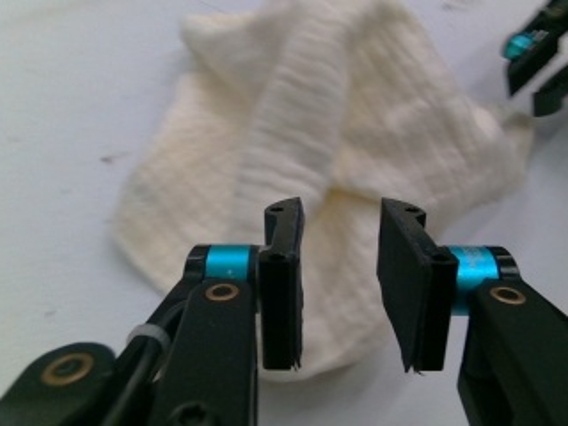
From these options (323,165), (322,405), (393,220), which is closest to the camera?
(393,220)

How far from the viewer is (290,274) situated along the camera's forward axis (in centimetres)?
7.4

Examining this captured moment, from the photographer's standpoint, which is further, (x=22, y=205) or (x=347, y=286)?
(x=22, y=205)

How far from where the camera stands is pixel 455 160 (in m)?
0.161

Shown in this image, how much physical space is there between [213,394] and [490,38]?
37.4 cm

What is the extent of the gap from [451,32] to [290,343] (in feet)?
1.116

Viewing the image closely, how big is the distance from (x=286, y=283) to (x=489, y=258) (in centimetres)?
4.2

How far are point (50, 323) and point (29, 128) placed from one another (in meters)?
0.130

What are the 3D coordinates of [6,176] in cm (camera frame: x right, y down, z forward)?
(-14.3, -1.9, 20.4)

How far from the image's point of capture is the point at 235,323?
6.2 centimetres

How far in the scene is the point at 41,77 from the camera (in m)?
0.261

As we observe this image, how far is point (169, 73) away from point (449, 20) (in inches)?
9.94

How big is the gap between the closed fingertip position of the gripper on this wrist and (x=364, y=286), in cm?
3.5

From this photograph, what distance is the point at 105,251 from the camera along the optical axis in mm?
177

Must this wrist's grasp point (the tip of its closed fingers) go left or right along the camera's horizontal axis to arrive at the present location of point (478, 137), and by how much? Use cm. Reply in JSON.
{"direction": "right", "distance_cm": 6.9}

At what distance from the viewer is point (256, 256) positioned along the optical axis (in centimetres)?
7.8

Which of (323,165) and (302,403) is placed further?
(323,165)

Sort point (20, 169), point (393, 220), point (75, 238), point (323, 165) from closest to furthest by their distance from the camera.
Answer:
point (393, 220), point (323, 165), point (75, 238), point (20, 169)

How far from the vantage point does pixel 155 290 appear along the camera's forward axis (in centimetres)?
16.6

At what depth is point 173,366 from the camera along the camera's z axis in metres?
0.054

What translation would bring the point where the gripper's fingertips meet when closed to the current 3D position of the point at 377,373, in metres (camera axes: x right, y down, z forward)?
(0.020, 0.054, 0.033)

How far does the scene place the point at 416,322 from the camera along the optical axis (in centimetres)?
7.5

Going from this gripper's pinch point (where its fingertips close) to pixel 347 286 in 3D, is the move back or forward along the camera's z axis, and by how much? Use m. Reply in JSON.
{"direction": "forward", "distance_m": 0.028}

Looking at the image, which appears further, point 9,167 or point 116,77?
point 116,77

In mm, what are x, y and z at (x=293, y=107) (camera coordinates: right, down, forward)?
(4, -44, 160)

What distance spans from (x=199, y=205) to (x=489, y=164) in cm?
13.0

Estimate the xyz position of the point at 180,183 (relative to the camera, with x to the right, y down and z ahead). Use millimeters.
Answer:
(-48, -14, 182)
